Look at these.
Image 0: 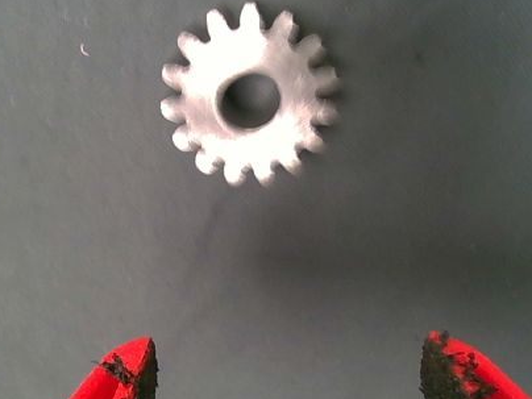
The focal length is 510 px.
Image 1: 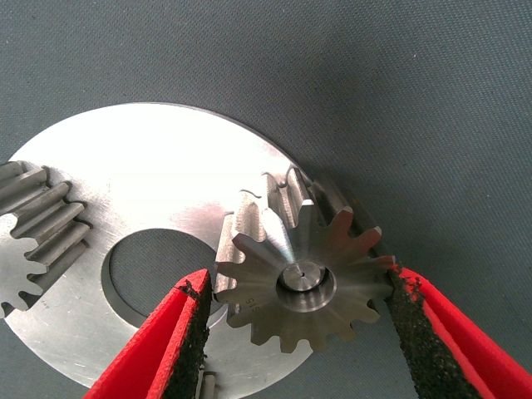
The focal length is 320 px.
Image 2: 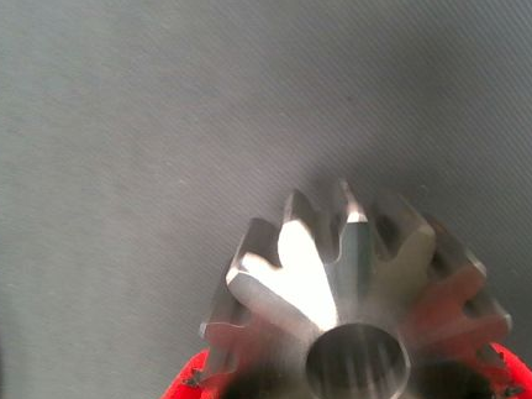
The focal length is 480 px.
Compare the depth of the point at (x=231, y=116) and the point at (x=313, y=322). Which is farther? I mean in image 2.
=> The point at (x=231, y=116).
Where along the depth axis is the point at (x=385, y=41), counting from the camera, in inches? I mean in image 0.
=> 5.5 in.
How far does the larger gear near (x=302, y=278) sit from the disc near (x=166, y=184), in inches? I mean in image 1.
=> 2.2 in.
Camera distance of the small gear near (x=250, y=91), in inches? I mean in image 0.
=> 5.3 in.
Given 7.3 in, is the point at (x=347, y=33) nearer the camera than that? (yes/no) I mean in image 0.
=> Yes.
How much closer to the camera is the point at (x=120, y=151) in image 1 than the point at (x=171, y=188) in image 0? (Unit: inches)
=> 2.1 in.
